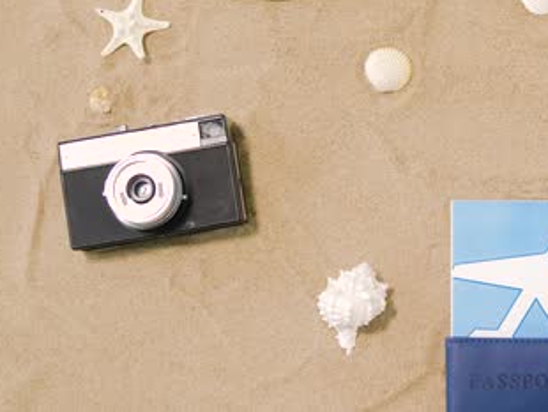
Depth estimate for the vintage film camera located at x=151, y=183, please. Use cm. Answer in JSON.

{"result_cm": 96.1}

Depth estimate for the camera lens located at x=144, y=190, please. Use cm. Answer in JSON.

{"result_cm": 96.1}

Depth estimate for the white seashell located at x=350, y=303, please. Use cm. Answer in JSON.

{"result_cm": 97.7}

